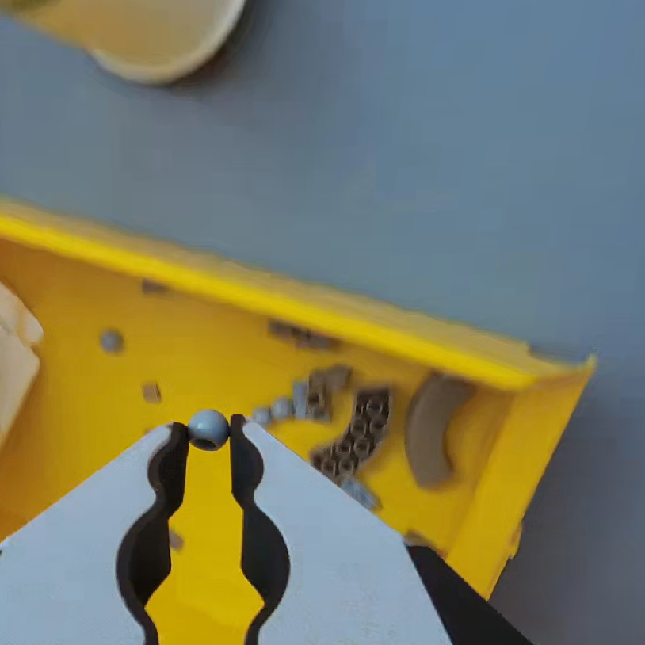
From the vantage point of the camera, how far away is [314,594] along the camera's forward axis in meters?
0.081

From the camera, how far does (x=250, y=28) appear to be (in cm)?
26.9

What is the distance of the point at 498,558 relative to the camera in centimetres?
21.1

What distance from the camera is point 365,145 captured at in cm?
26.0

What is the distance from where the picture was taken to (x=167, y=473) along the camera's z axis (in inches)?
4.44

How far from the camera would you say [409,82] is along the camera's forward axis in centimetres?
25.2
